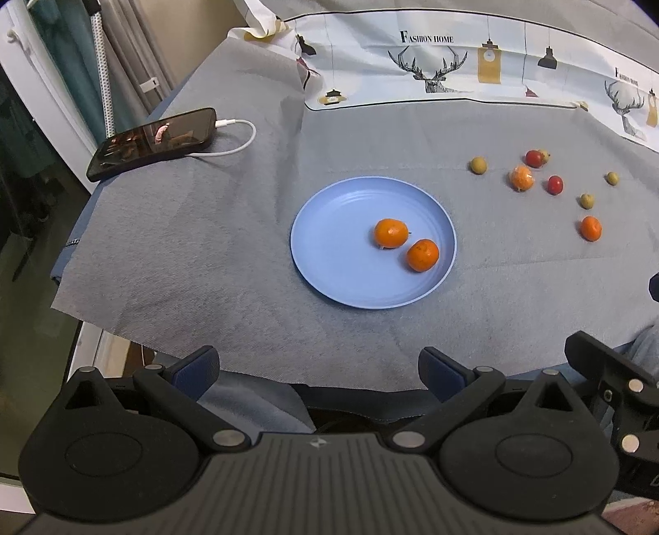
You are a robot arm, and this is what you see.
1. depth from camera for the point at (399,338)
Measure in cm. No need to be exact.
32 centimeters
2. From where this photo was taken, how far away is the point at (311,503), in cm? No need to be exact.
4 centimeters
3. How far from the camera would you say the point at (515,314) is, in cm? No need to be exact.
31 centimeters
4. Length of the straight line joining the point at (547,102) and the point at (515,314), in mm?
560 millimeters
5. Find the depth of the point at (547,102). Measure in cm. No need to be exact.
48 centimeters
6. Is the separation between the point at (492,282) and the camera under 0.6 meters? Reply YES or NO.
YES
